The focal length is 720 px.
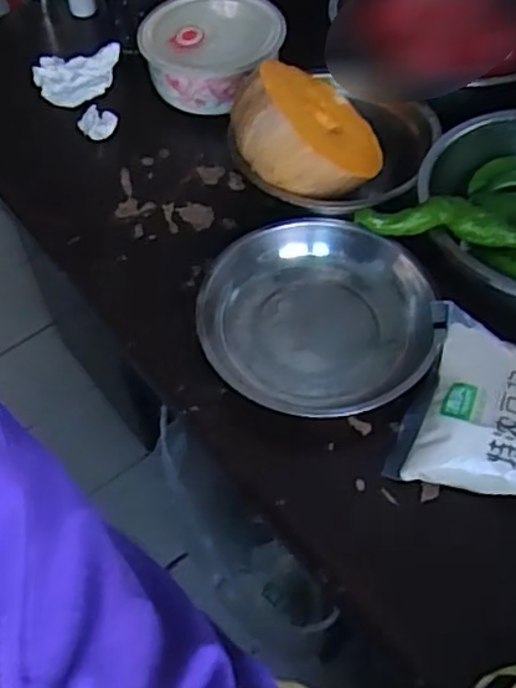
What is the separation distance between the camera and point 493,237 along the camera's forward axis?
0.589 metres

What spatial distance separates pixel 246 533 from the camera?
98.6cm

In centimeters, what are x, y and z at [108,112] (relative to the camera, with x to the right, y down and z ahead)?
(-15.8, -24.4, 74.3)

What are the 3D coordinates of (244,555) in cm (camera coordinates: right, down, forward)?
(-1.9, 28.8, 99.1)

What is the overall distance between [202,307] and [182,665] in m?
0.341

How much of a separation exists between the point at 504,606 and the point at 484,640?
2.6 cm

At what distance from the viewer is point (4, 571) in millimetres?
278

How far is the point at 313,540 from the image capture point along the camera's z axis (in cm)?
52.2

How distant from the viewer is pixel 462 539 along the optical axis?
0.516m

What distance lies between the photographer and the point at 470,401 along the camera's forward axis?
20.57 inches

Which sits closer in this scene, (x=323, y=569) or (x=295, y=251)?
(x=323, y=569)

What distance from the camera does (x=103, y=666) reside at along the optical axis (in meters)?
0.281

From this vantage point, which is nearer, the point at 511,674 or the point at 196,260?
the point at 511,674

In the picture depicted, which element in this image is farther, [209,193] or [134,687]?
[209,193]

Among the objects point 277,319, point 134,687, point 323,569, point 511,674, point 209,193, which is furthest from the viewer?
point 209,193

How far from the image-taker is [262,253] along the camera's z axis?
63.5 cm

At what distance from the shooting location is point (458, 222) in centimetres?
58.1

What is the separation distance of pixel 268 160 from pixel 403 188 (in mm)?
120

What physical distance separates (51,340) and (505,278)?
3.572 feet

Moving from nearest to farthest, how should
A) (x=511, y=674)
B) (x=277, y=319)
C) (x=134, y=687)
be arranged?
1. (x=134, y=687)
2. (x=511, y=674)
3. (x=277, y=319)

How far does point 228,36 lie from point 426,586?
1.814 ft

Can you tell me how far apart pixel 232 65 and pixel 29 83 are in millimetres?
262

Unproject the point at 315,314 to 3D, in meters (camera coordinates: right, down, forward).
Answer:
(0.050, -0.026, 0.635)
